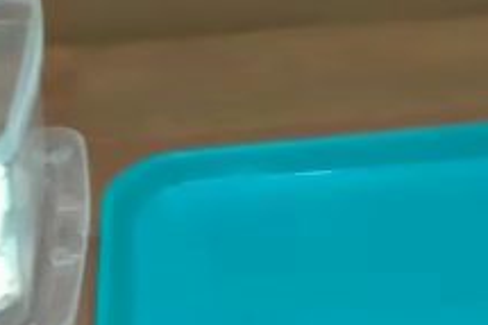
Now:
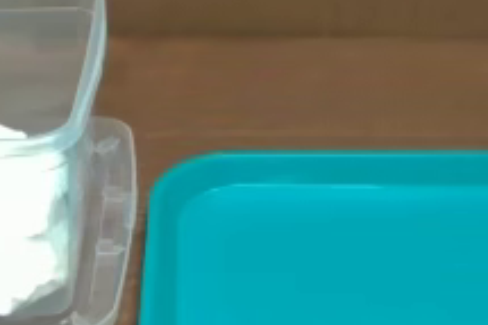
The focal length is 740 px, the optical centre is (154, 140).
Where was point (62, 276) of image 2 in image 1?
[16, 289]
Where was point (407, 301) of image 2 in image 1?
[361, 283]
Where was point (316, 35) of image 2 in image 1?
[264, 27]
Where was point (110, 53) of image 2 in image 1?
[50, 62]
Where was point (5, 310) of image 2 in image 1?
out of view
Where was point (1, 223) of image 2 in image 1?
out of view
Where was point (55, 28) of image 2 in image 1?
out of view
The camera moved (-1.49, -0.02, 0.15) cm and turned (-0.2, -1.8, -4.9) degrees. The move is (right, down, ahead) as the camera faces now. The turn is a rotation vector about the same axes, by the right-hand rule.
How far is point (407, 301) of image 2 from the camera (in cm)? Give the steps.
In image 1: (361, 283)
Lens distortion: small
Without the rotation = (361, 283) rotated by (0.2, 1.8, 4.9) degrees = (373, 300)
Shift in x = 373 - 407 = -34 px
Pixels from centre = 373 - 154 = 219 px
Depth = (focal length * move right - pixels from centre * move ahead) / shift = (740 * (-1.49) - 219 * 0.15) / (-34) = (-1102.6 - 32.85) / (-34) = -1135.45 / (-34) = 33.4 cm
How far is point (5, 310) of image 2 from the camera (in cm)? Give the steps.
In image 1: out of view, so can't triangulate
Estimated depth ≈ 32.4 cm
